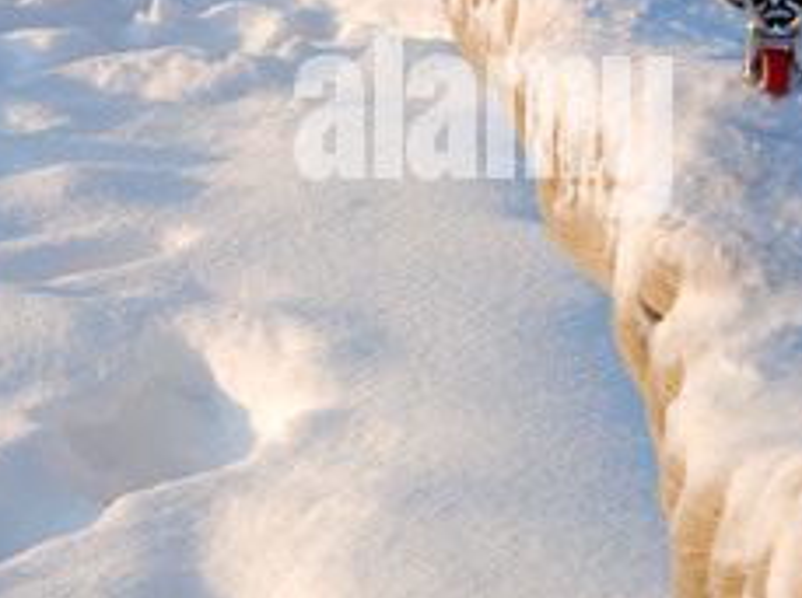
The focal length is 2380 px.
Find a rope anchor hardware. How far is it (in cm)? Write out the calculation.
Position in the image: (775, 40)
Edge pixels: (775, 1), (779, 99)
Size in pixels = √((779 - 775)² + (99 - 1)²) = 98 px
Physical size ≈ 8.0 cm
Depth = focal length × physical size / size in pixels = 2380 × 8.0 / 98 = 194.3 cm
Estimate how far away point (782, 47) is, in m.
1.937
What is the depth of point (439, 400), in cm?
217.1
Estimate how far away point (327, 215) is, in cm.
251.6
